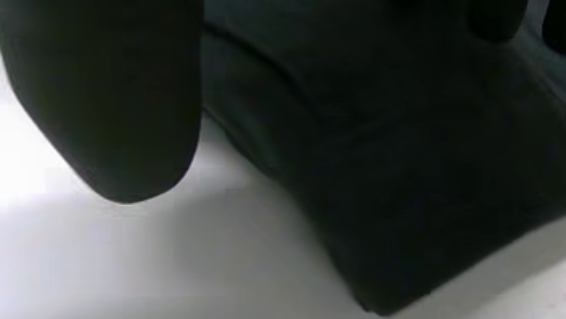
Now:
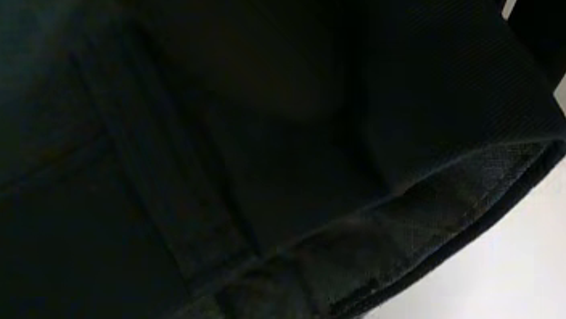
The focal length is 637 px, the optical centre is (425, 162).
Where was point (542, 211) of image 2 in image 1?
out of view
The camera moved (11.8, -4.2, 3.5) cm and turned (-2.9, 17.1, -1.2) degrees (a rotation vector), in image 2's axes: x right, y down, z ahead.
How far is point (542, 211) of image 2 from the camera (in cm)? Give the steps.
Match in image 1: out of view, so can't triangulate
Estimated depth ≈ 53.8 cm
